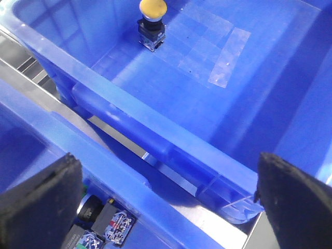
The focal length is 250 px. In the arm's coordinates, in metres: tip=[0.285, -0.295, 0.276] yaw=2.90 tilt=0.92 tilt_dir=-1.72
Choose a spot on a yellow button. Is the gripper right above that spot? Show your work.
Yellow button: pixel (153, 8)
Going straight down, the gripper lands at: (173, 213)
Error right in the image ~ -0.030 m
Error up in the image ~ 0.272 m
Image right, in the arm's axes = (cos(yaw), sin(yaw)) = (cos(2.90), sin(2.90)) = (-0.971, 0.239)
Image up, in the arm's axes = (-sin(yaw), cos(yaw)) = (-0.239, -0.971)
Move = error right * image right + error up * image up = -0.030 * (-0.971, 0.239) + 0.272 * (-0.239, -0.971) = (-0.036, -0.271) m
Goal = tip + move = (0.285, -0.295) + (-0.036, -0.271) = (0.249, -0.566) m
Length of the move = sqrt((-0.036)**2 + (-0.271)**2) = 0.273 m
Lined up (within 0.02 m)? 0.273 >= 0.02, so no
